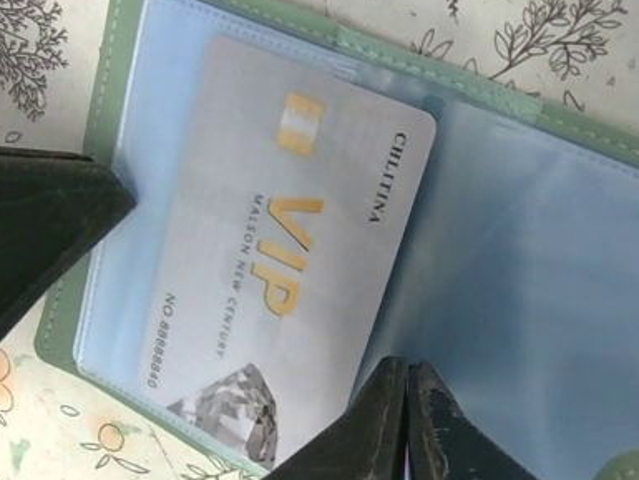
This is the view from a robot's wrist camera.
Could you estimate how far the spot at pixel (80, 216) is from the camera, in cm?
16.2 cm
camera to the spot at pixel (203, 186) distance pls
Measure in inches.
6.5 in
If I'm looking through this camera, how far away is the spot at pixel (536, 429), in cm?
14.0 cm
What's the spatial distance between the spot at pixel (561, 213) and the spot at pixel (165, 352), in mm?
100 mm
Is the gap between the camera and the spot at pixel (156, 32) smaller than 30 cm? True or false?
true
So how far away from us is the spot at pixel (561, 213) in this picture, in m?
0.133 m
